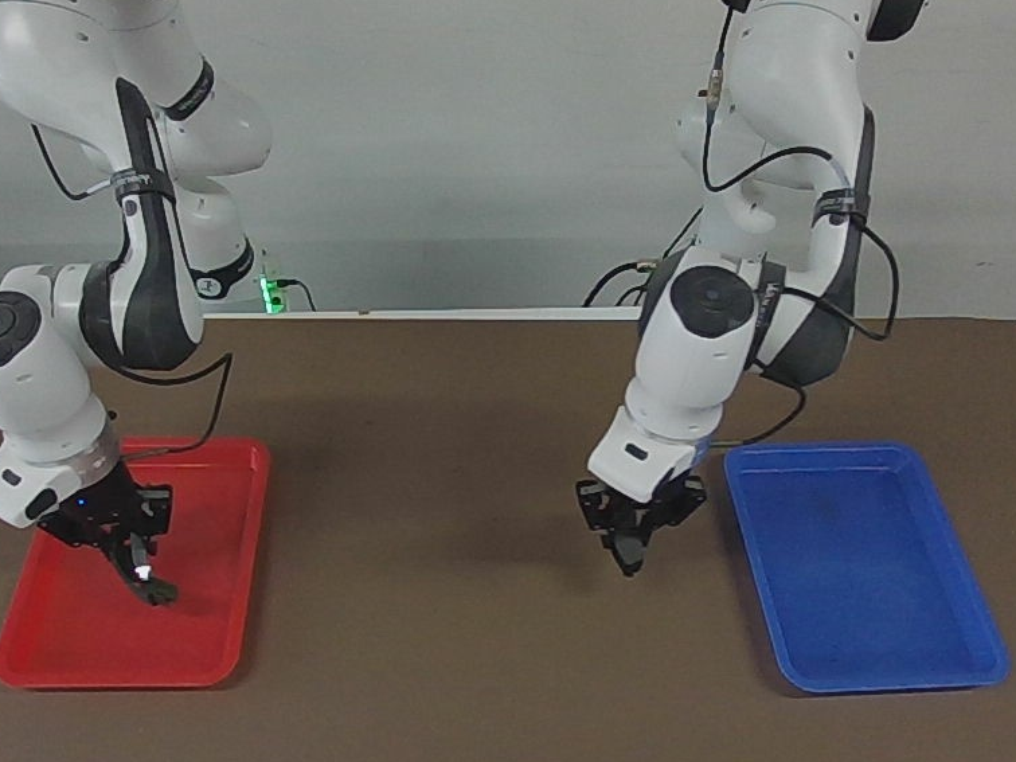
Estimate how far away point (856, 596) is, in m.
0.98
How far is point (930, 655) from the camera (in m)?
0.94
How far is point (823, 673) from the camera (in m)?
0.91
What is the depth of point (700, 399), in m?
0.69
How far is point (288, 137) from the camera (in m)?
1.68
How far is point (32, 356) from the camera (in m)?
0.66
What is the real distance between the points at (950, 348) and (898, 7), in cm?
58.0
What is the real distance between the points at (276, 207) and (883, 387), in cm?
129.2
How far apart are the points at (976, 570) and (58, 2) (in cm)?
112.2
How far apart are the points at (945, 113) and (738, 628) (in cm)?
135.0
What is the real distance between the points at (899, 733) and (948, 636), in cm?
14.4
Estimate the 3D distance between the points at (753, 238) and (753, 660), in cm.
65.8
